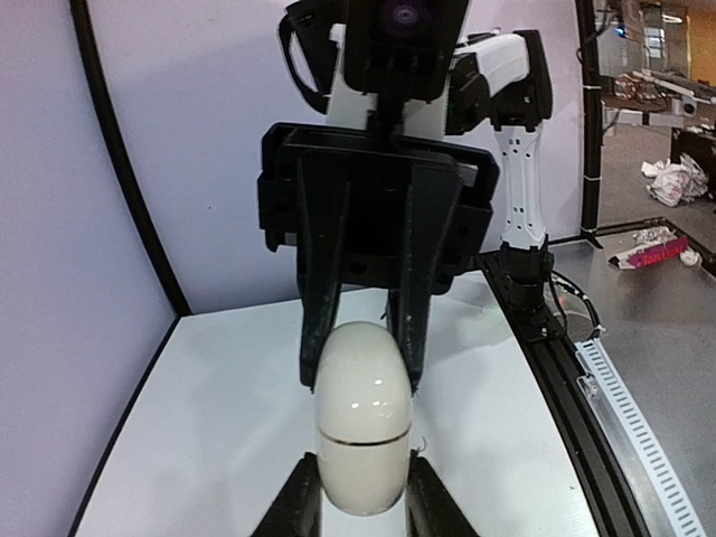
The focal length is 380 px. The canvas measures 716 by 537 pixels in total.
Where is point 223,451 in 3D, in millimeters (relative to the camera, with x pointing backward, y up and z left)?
(-510, -270, 190)

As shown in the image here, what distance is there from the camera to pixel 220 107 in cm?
69.1

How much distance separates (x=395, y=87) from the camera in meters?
0.127

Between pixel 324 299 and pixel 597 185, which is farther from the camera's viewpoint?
pixel 597 185

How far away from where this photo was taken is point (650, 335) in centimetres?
50.1

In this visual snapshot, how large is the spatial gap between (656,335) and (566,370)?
0.192 m

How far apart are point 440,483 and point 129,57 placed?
883mm

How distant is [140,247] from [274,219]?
77.8 centimetres

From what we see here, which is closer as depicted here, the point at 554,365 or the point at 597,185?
the point at 554,365

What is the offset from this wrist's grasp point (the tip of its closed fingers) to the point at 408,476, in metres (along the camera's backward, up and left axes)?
(0.003, 0.001, -0.013)

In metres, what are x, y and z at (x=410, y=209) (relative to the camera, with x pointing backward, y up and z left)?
(-0.128, 0.020, -0.020)

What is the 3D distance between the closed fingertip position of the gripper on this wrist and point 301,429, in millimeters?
474

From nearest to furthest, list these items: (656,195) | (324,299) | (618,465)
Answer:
(324,299) < (618,465) < (656,195)

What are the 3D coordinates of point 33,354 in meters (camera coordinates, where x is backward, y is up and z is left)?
(-0.445, -0.130, 0.493)

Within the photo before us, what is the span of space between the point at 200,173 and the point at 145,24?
35.3 centimetres

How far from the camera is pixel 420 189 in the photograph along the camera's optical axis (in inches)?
5.19

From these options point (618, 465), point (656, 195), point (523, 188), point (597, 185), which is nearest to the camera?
point (618, 465)

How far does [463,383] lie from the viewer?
1.768 feet

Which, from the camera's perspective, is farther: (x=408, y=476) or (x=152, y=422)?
(x=152, y=422)

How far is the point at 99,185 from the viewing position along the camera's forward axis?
66.6 centimetres

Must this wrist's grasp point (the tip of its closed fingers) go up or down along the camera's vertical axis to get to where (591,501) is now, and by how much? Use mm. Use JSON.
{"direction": "down", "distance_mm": 211}

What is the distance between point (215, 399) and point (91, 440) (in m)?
0.252

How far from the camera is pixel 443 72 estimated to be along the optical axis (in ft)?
0.392

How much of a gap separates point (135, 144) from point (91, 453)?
0.633m

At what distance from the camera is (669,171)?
237.8 cm

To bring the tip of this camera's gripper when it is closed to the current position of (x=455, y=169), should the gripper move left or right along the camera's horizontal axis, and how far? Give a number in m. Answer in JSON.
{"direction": "right", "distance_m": 0.038}

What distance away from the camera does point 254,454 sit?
496 mm
